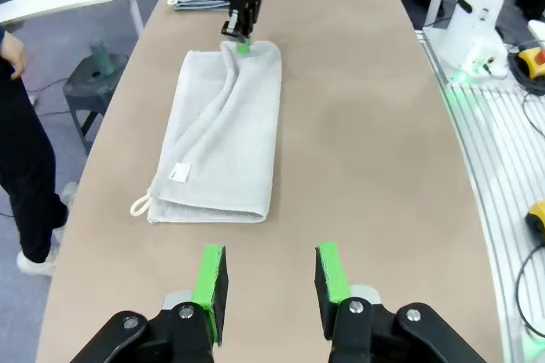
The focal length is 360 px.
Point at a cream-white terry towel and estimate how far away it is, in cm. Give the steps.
Position in the image: (223, 136)
Edges: (167, 127), (276, 138)
Size in pixels = sqrt((276 - 167)**2 + (138 - 127)**2) = 110 px
Physical size ~ 17.4 cm
Depth = focal length * physical size / size in pixels = 360 * 17.4 / 110 = 56.9 cm
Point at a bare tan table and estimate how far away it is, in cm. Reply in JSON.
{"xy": [372, 171], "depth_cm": 51.0}
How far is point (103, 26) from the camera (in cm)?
230.2
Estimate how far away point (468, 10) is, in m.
0.724
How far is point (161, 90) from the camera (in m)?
0.616
